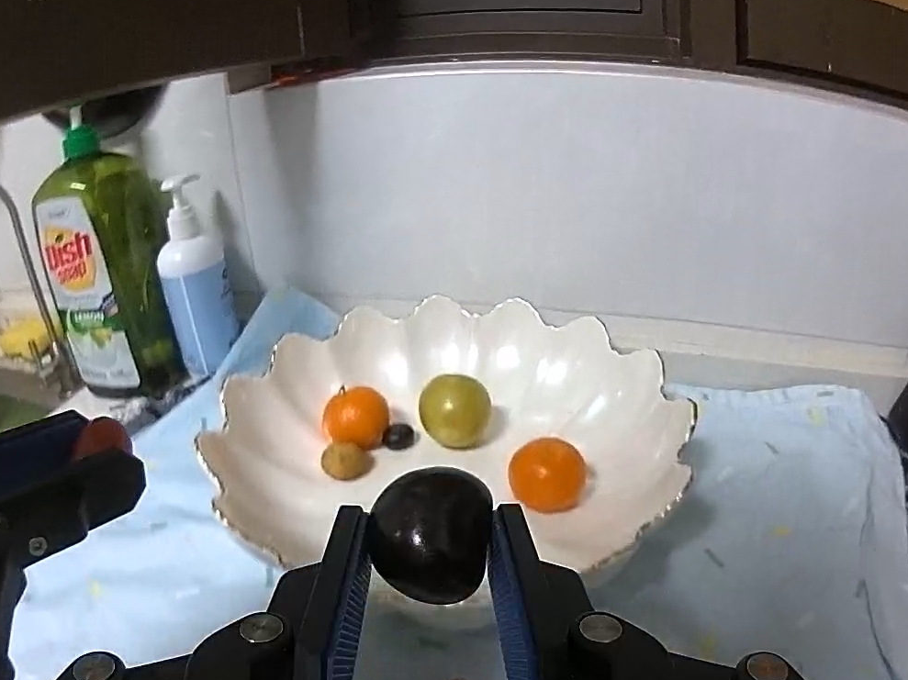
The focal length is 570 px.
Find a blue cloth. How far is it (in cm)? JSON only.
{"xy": [788, 498], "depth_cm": 30.5}
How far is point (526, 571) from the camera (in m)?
0.095
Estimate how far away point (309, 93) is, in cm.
40.4
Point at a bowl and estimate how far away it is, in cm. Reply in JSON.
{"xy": [641, 398], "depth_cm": 34.3}
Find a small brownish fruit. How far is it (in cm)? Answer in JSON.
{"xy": [345, 461], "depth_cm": 35.1}
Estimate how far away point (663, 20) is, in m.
0.414
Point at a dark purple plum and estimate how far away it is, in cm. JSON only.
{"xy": [432, 533], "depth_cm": 10.8}
